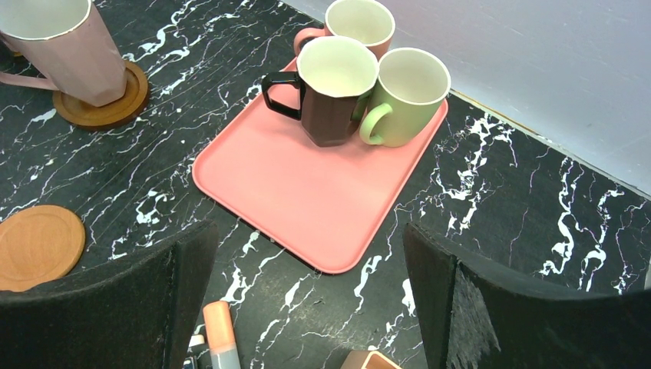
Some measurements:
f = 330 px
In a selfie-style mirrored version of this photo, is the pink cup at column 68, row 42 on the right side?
yes
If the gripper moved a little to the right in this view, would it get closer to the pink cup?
no
